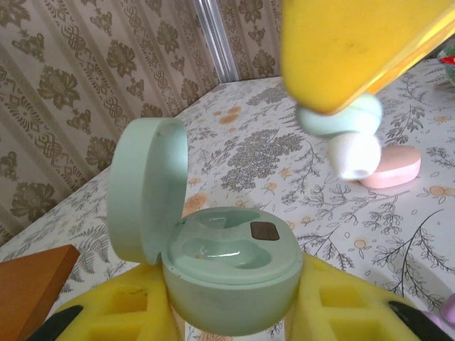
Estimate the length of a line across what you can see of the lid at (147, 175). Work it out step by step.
Real size ≈ 3.7 cm
Opposite edges: (138, 261), (154, 118)
Size in pixels = √((154 − 138)² + (261 − 118)²) = 144 px
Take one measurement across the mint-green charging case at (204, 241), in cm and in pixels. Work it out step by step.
Real size ≈ 5.6 cm
Opposite edges: (114, 155), (282, 317)
Size in pixels = √((282 − 114)² + (317 − 155)²) = 233 px
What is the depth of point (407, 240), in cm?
22.2
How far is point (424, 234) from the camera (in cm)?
22.1
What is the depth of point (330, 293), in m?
0.068
